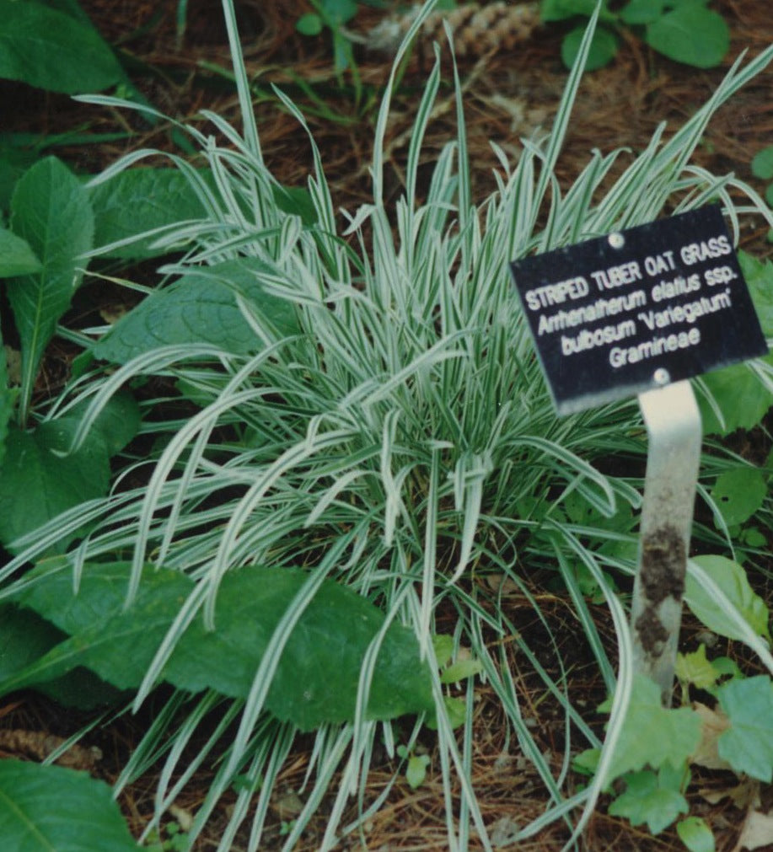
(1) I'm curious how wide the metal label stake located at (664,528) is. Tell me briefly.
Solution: It measures about 0.022 m.
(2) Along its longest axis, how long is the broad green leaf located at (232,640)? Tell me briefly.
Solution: I make the broad green leaf located at (232,640) about 0.197 m.
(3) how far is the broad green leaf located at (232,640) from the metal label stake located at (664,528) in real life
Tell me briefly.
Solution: They're about 0.209 m apart.
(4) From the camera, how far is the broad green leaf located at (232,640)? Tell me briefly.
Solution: About 0.746 m.
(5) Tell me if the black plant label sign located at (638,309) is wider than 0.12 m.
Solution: No.
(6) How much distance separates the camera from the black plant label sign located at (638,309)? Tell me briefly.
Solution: Somewhere near 0.697 m.
